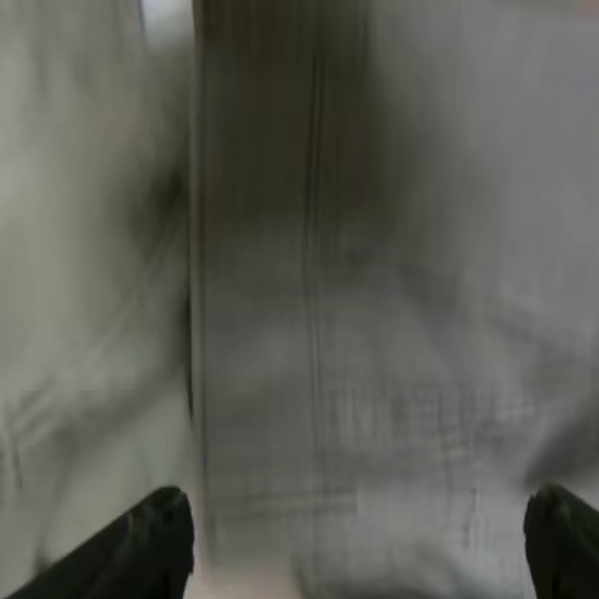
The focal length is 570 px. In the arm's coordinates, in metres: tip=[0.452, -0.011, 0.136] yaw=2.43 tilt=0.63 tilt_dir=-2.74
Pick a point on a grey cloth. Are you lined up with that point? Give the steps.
Grey cloth: at (556, 216)
Spot straight below the gripper: (252, 430)
Error right in the image ≈ 0.146 m
Error up in the image ≈ 0.101 m
Image right, in the arm's axes = (cos(yaw), sin(yaw)) = (cos(2.43), sin(2.43)) = (-0.757, 0.653)
Image up, in the arm's axes = (-sin(yaw), cos(yaw)) = (-0.653, -0.757)
Move = error right · image right + error up · image up = 0.146 · (-0.757, 0.653) + 0.101 · (-0.653, -0.757) = (-0.176, 0.019) m
Target = tip + move = (0.452, -0.011) + (-0.176, 0.019) = (0.276, 0.008) m
Distance to move = √((-0.176)² + 0.019²) = 0.177 m
Lined up (within 0.02 m)? 0.177 ≥ 0.02, so no
